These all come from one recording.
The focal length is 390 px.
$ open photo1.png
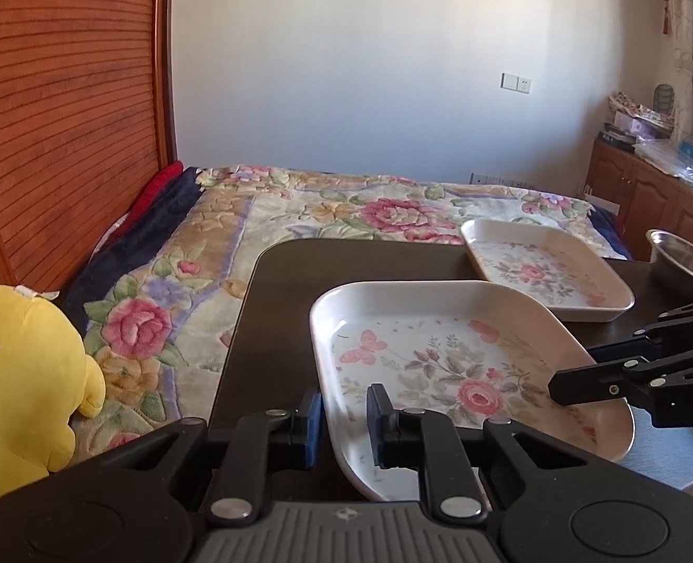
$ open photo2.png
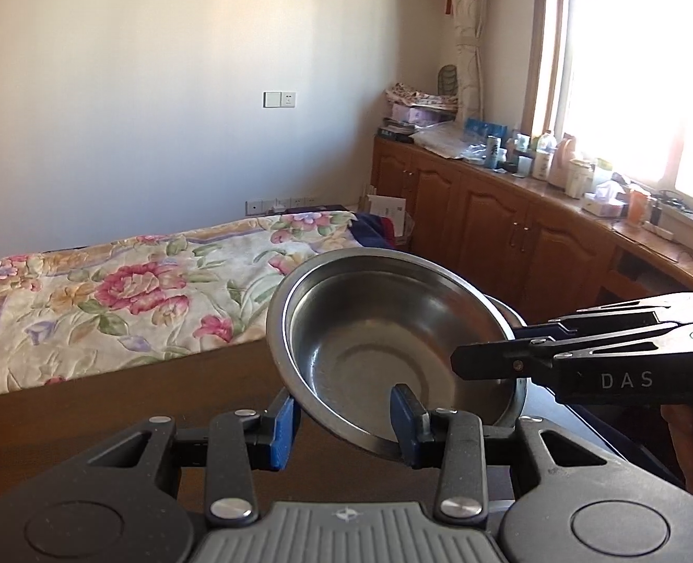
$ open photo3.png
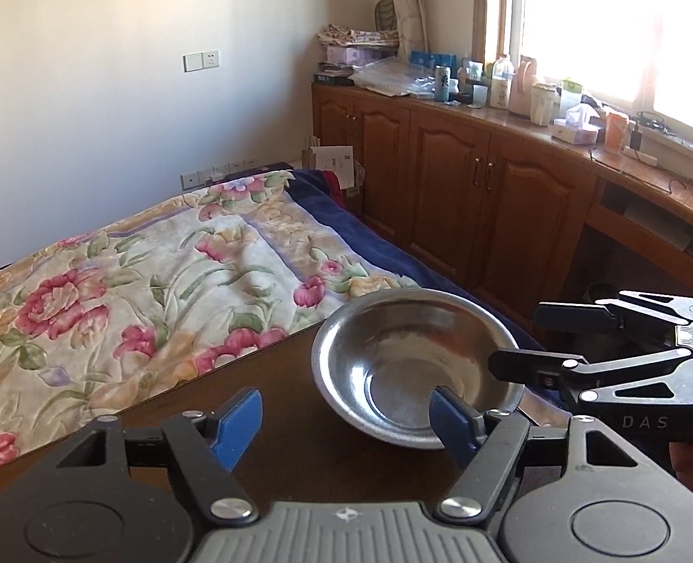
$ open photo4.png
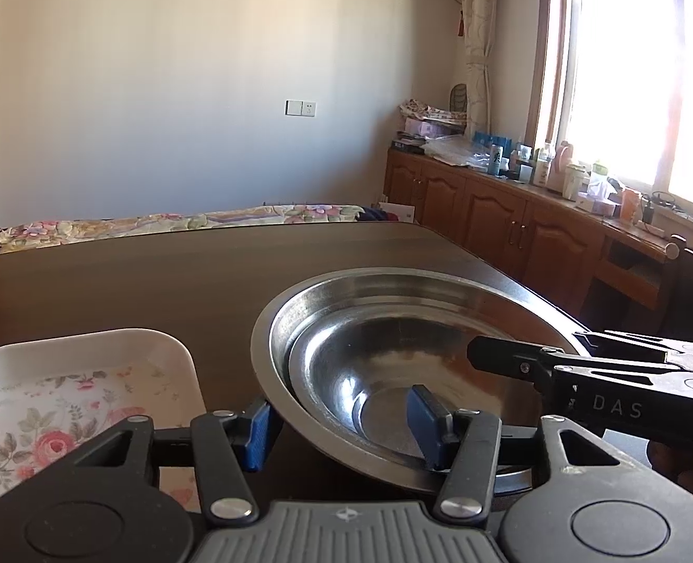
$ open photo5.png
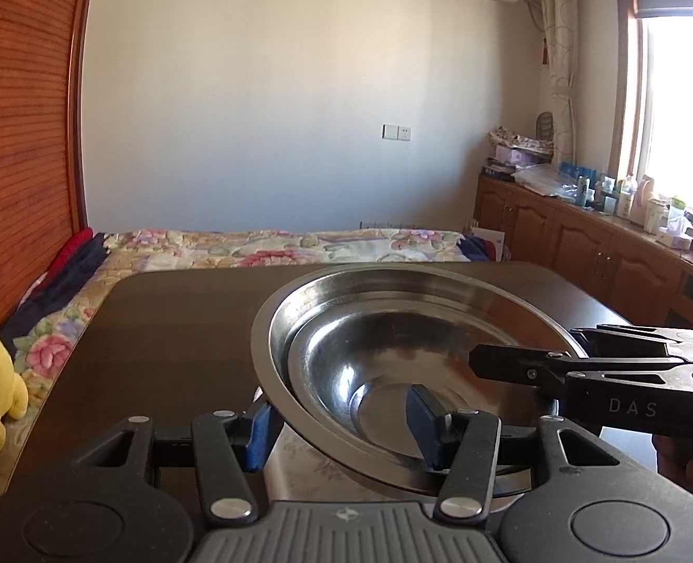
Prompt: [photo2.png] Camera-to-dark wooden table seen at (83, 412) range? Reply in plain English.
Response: I'd estimate 27.6 centimeters.

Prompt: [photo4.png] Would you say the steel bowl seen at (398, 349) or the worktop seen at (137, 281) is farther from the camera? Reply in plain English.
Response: The more distant is the worktop.

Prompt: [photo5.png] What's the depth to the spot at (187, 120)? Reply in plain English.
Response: I'd estimate 188.8 centimeters.

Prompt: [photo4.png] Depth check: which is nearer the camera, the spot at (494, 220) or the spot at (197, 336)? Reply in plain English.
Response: The spot at (197, 336) is nearer the lens.

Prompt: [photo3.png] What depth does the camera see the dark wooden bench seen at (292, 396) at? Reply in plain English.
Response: It's 25.2 centimeters away.

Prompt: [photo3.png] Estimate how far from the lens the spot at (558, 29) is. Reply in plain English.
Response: Close to 118.4 centimeters.

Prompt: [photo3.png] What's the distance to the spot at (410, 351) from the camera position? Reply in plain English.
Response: I'd say 25.1 centimeters.

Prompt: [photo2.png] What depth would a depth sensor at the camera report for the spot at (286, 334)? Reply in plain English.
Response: Estimated at 17.1 centimeters.

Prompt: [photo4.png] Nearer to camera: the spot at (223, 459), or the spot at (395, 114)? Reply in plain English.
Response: It's the spot at (223, 459).

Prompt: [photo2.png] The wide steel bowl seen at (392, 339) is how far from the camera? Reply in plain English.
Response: 21.7 centimeters or so.

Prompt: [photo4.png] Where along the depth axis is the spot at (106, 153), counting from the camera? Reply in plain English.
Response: Somewhere near 170.9 centimeters.

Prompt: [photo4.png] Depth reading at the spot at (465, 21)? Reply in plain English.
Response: Roughly 182.8 centimeters.

